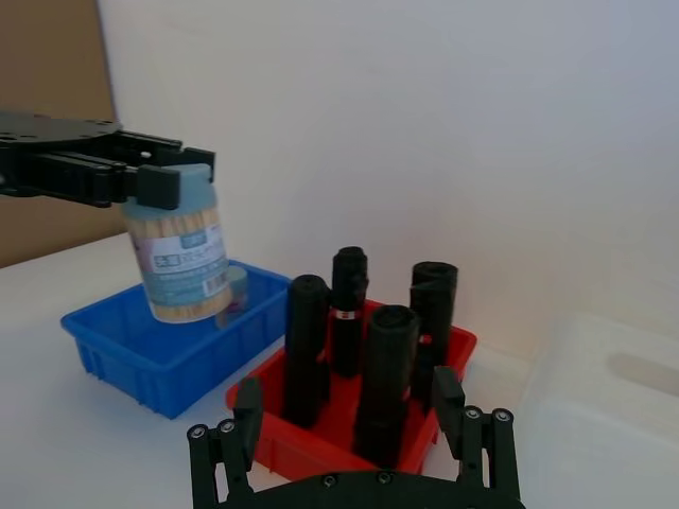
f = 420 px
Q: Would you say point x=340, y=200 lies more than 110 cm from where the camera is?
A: nope
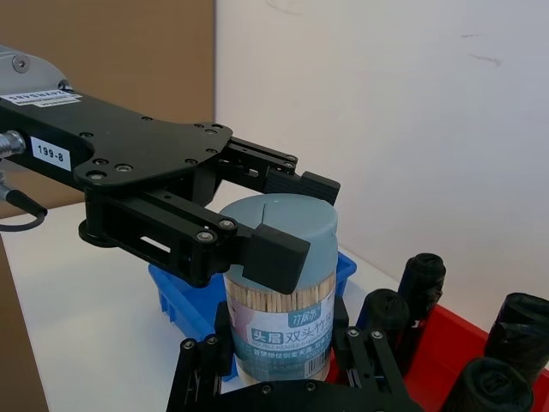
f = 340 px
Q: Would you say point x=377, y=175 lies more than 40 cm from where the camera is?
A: yep
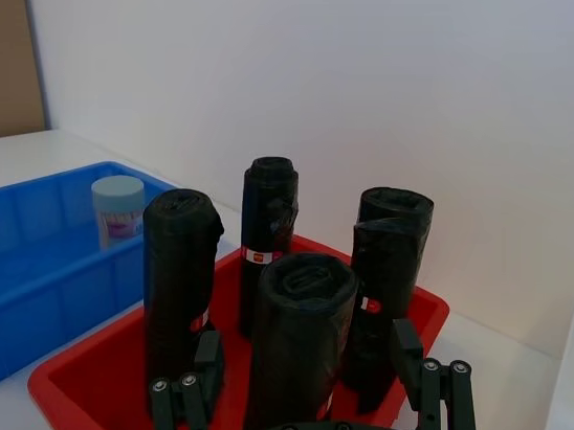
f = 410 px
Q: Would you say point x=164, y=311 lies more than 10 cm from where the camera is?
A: yep
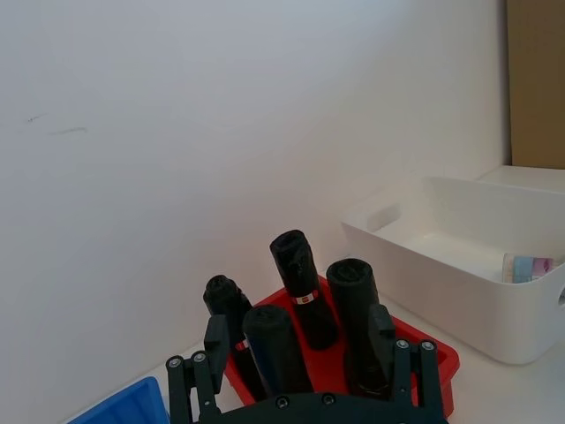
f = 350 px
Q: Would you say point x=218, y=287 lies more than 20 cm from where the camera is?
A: yep
